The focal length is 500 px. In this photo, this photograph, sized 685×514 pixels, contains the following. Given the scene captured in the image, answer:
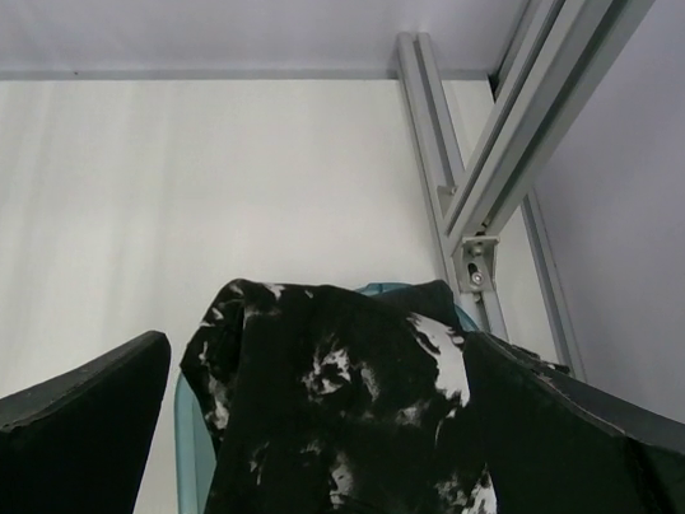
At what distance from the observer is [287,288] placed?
0.306 metres

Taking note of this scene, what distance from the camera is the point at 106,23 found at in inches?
23.21

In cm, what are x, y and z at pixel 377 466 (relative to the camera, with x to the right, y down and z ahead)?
(2.2, 13.3, 31.3)

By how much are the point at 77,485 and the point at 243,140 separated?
535 millimetres

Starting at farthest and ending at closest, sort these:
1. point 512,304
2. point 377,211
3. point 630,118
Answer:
point 377,211 → point 512,304 → point 630,118

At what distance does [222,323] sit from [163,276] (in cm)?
20.9

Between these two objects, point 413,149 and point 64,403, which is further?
point 413,149

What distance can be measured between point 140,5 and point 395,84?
1.044 ft

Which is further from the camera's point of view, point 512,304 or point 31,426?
point 512,304

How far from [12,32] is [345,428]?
2.028 feet

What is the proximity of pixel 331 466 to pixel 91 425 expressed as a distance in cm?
22.9

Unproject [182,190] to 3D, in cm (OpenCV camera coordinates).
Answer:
(-17.8, -7.4, 55.1)

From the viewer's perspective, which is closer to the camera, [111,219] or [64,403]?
[64,403]

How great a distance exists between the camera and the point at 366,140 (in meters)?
0.602

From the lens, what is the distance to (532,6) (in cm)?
59.4

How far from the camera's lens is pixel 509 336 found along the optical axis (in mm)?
499

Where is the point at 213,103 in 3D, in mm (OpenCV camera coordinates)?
(-159, -189, 613)

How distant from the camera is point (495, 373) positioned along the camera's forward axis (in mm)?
124

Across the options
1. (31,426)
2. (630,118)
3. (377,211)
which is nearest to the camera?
(31,426)

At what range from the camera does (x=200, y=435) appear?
1.192 ft

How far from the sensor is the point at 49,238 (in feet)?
1.680

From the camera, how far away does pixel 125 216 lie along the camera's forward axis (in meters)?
0.531

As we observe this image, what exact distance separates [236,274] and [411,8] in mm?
382
